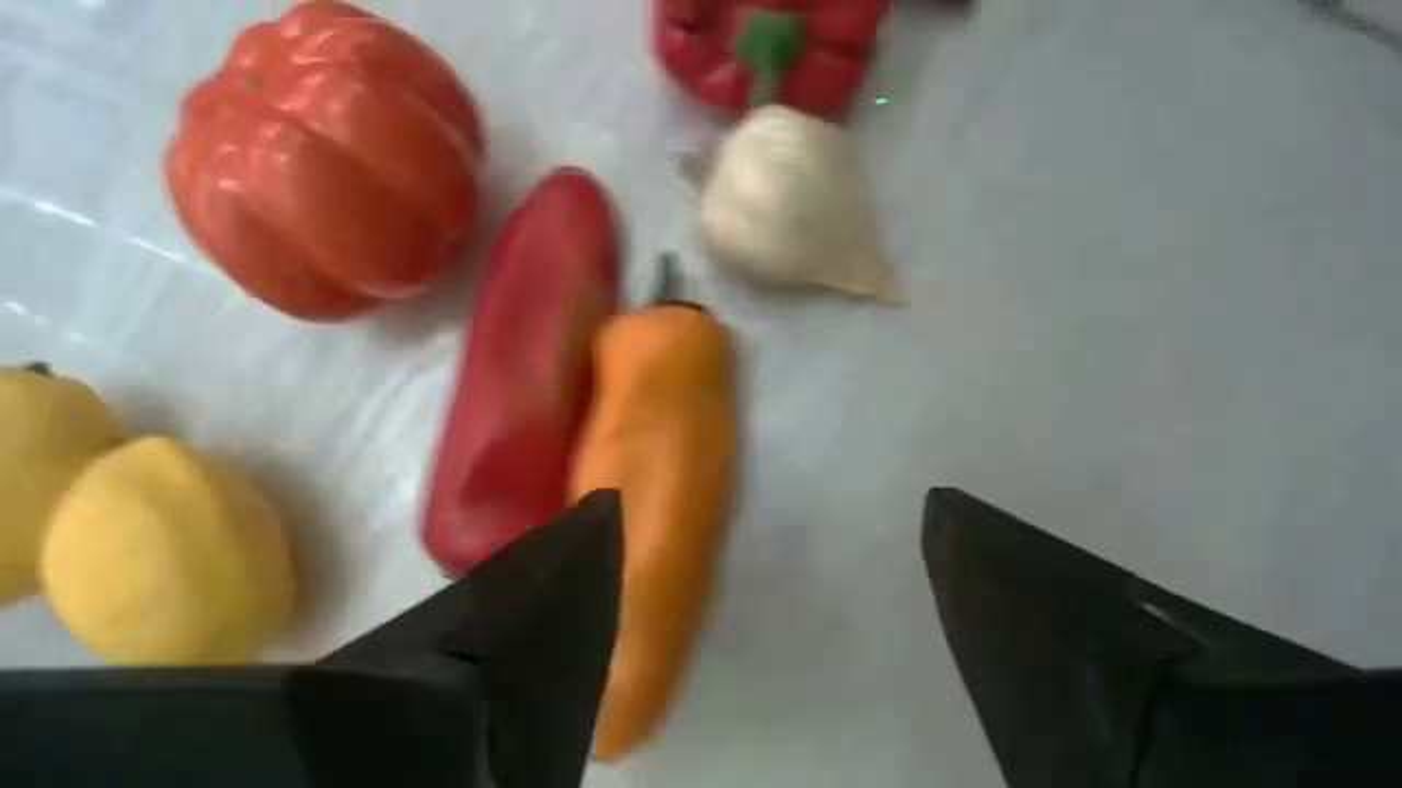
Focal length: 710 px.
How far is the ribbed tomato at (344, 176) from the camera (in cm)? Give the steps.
Real size ≈ 7.3 cm
Edges: (220, 65), (447, 268)
Size in the image = sqrt((447 - 220)^2 + (268 - 65)^2) = 305 px
Depth = focal length * real size / size in the image = 710 * 7.3 / 305 = 17.0 cm
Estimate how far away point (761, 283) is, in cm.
21.6
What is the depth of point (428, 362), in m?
0.221
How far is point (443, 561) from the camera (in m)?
0.180
